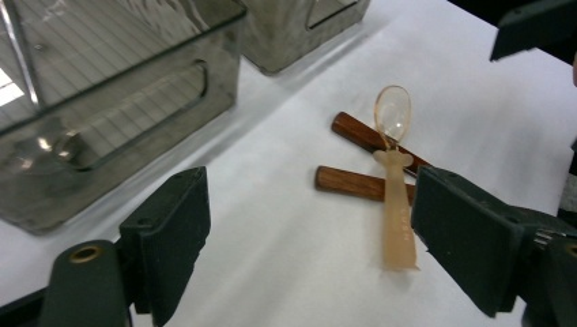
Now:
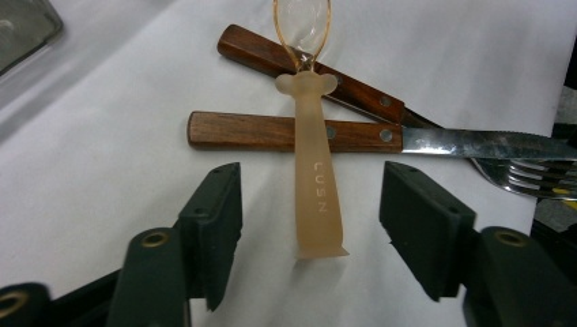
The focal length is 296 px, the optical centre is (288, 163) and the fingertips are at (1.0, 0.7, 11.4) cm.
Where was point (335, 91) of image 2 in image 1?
[410, 165]
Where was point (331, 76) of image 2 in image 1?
[409, 156]
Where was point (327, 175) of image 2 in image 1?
[407, 217]
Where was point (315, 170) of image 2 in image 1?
[401, 214]
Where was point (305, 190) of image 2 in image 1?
[393, 225]
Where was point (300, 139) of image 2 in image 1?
[389, 193]
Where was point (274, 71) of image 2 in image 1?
[367, 145]
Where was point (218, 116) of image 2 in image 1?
[336, 171]
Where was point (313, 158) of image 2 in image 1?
[399, 206]
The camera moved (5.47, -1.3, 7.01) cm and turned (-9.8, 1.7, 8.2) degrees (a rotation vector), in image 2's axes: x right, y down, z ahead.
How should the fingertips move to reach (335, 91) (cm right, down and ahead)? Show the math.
Match in image 1: (410, 165)
Lens distortion: small
Corrected for the turn = (410, 165) rotated by (9.8, -1.7, -8.2) degrees = (397, 97)
Disparity in x = 397 - 335 = 62 px
Pixels from centre = 397 - 288 = 109 px
Depth = (focal length * move right - pixels from centre * move ahead) / disparity = (296 * 5.47 - 109 * 7.01) / 62 = (1619.12 - 764.09) / 62 = 855.03 / 62 = 13.8 cm
Right of the camera = (x - centre x) * depth / focal length = (335 - 288) * 13.8 / 296 = 2.2 cm
Down from the camera = (y - centre y) * depth / focal length = (91 - 163) * 13.8 / 296 = -3.4 cm
From the fingertips = (right, down, depth) - fingertips = (2.2, -3.4, 13.8) - (1.0, 0.7, 11.4) = (1.2, -4.1, 2.4) cm
Between the fingers? no
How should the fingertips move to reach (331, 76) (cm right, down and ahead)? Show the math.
Match in image 1: (409, 156)
Lens distortion: small
Corrected for the turn = (409, 156) rotated by (9.8, -1.7, -8.2) degrees = (396, 88)
Disparity in x = 396 - 331 = 65 px
Pixels from centre = 396 - 288 = 108 px
Depth = (focal length * move right - pixels from centre * move ahead) / disparity = (296 * 5.47 - 108 * 7.01) / 65 = (1619.12 - 757.08) / 65 = 862.04 / 65 = 13.3 cm
Right of the camera = (x - centre x) * depth / focal length = (331 - 288) * 13.3 / 296 = 1.9 cm
Down from the camera = (y - centre y) * depth / focal length = (76 - 163) * 13.3 / 296 = -3.9 cm
From the fingertips = (right, down, depth) - fingertips = (1.9, -3.9, 13.3) - (1.0, 0.7, 11.4) = (0.9, -4.6, 1.9) cm
Between the fingers? no
